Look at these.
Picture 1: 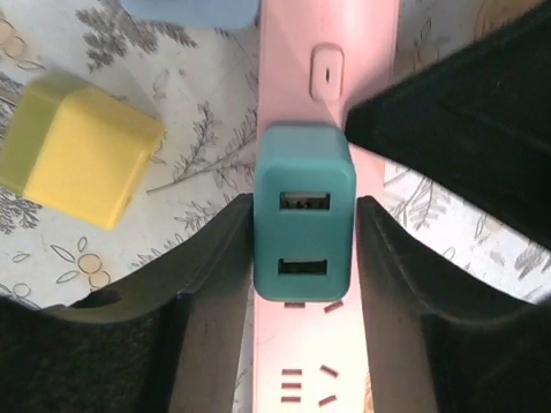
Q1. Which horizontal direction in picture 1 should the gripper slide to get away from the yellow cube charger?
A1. Right.

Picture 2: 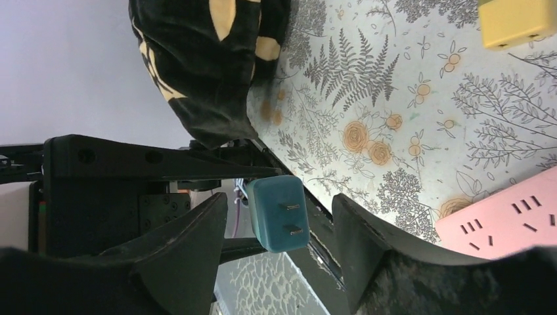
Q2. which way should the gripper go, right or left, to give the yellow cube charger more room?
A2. Left.

